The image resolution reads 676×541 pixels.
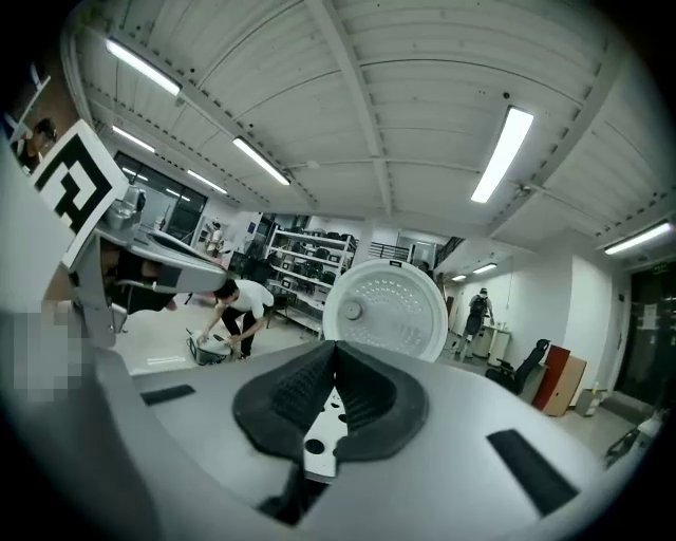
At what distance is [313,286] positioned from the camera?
10.703 feet

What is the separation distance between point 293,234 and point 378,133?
2643mm

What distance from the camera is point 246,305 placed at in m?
1.321

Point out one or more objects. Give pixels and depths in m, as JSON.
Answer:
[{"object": "lid", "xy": [386, 312], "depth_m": 0.327}]

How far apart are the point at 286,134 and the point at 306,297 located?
2.715 m

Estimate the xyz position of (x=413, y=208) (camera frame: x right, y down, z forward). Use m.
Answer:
(1.465, -1.072, 2.814)

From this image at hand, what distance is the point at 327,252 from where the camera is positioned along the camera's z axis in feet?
10.387

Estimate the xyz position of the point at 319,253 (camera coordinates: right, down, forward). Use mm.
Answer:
(-367, -228, 3218)

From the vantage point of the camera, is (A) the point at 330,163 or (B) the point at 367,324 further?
(A) the point at 330,163

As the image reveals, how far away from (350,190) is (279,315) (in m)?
2.910

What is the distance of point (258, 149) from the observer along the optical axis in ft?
7.080

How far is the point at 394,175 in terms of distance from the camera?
2.151 metres

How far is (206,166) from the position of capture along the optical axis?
2.910 m

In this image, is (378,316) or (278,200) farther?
(278,200)

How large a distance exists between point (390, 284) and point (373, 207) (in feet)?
10.733

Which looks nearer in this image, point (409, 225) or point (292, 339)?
point (292, 339)

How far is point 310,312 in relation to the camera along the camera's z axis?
3.503 meters

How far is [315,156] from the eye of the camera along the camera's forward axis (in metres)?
2.214
